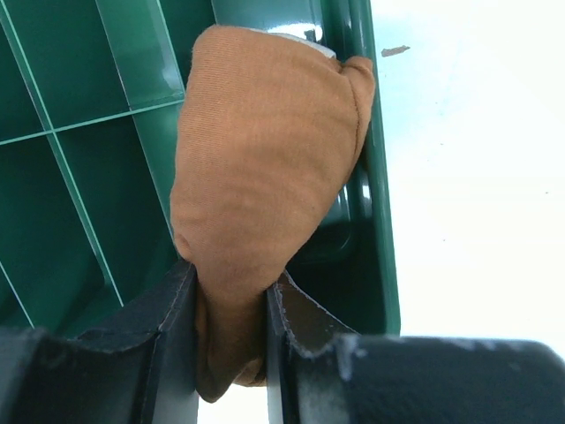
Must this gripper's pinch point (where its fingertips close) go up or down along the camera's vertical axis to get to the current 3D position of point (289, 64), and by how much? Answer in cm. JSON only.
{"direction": "up", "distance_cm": 5.8}

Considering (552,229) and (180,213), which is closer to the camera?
(180,213)

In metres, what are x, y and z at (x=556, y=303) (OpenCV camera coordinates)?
(0.152, 0.051, 0.224)

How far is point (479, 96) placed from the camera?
188 mm

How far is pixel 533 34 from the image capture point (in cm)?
17.6

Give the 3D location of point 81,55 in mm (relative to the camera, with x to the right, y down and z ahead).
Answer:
(-98, -77, 179)

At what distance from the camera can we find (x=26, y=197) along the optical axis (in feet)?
0.67

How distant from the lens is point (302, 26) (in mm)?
182

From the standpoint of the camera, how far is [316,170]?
0.351 ft

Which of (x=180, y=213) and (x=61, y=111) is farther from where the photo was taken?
(x=61, y=111)

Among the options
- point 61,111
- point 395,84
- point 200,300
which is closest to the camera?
point 200,300

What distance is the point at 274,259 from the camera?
10.6 centimetres

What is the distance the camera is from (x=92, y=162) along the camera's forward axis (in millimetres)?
182

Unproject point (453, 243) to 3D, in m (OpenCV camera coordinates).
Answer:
(0.093, 0.017, 0.218)

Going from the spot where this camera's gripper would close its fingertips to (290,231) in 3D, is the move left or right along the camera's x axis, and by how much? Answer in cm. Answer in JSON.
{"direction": "right", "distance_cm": 2.0}

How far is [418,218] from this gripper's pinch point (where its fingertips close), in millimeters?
114

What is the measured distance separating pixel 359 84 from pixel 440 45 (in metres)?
0.10

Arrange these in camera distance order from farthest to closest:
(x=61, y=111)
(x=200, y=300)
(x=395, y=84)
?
(x=395, y=84), (x=61, y=111), (x=200, y=300)

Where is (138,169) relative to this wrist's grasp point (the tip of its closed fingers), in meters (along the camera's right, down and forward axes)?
(-0.062, -0.043, 0.060)

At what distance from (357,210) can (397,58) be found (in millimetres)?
75

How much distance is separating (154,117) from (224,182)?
0.12 m

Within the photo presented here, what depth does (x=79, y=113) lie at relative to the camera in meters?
0.18

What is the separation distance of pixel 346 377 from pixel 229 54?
0.09m

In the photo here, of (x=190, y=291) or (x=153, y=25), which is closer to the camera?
(x=190, y=291)

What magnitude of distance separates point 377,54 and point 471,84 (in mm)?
46

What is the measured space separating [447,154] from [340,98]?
0.12m

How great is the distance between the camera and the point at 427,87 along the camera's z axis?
188mm
